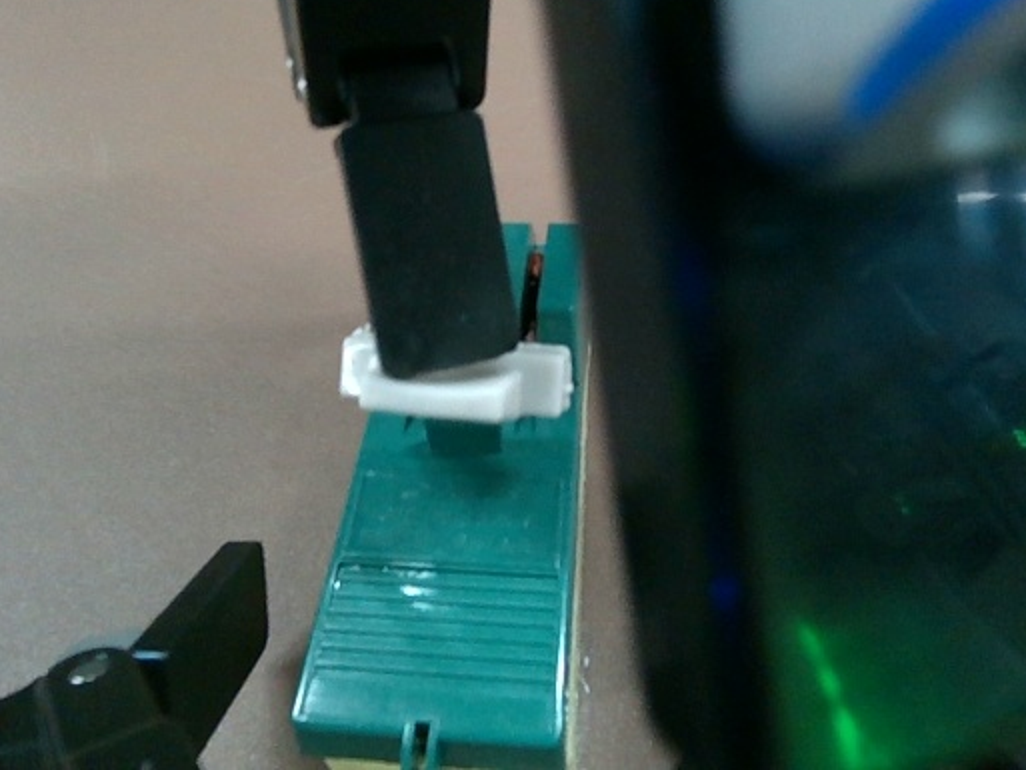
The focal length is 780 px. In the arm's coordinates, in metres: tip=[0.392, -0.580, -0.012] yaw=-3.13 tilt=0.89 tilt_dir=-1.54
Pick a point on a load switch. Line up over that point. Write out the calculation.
Load switch: pixel (451, 591)
Spot straight below the gripper: (485, 591)
Offset right in the image ≈ -0.002 m
Offset up in the image ≈ -0.017 m
Image right, in the arm's axes = (cos(yaw), sin(yaw)) = (cos(-3.13), sin(-3.13)) = (-1.000, -0.012)
Image up, in the arm's axes = (-sin(yaw), cos(yaw)) = (0.012, -1.000)
Move = offset right · image right + offset up · image up = -0.002 · (-1.000, -0.012) + (-0.017) · (0.012, -1.000) = (0.002, 0.017) m
New position = tip + move = (0.392, -0.580) + (0.002, 0.017) = (0.394, -0.563) m
Distance to move = √(0.002² + 0.017²) = 0.017 m
Already lined up (within 0.02 m)? 0.017 < 0.02, so yes
